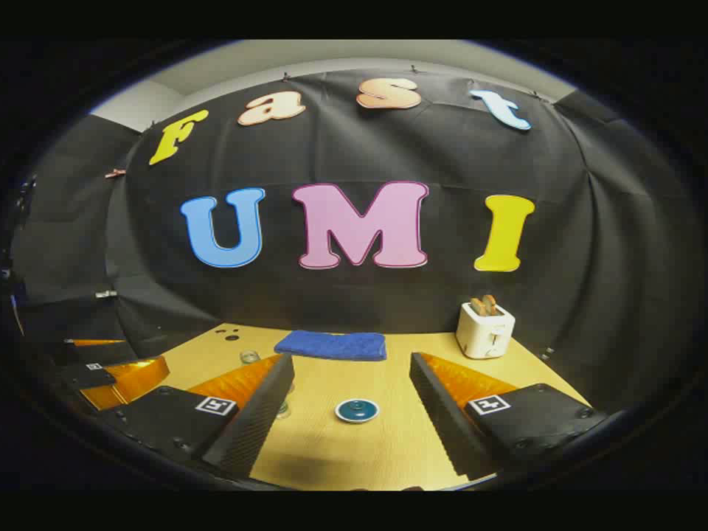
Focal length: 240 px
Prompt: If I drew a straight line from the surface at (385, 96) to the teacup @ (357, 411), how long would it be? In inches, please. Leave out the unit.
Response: 39.3

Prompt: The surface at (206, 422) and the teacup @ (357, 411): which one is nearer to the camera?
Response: surface at (206, 422)

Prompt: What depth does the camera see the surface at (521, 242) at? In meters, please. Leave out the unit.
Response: 0.650

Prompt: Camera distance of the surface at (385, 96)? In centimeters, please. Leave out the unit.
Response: 58.5

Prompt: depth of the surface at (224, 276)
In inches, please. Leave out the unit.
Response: 29.5

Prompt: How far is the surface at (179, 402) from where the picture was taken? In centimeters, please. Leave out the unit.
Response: 5.9

